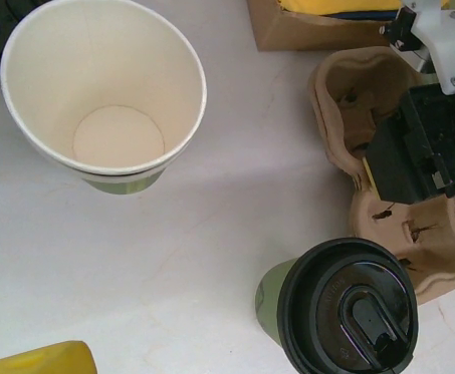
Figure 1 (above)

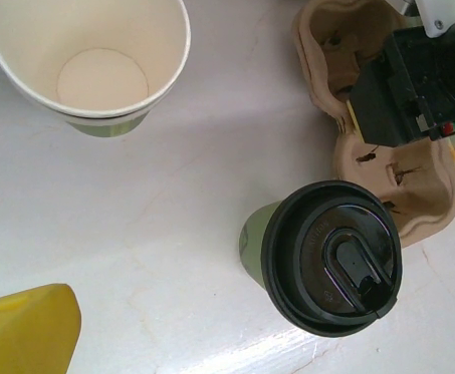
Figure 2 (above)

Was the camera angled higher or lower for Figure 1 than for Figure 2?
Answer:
higher
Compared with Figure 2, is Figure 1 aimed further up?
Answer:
yes
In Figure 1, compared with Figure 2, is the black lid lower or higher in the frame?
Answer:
lower
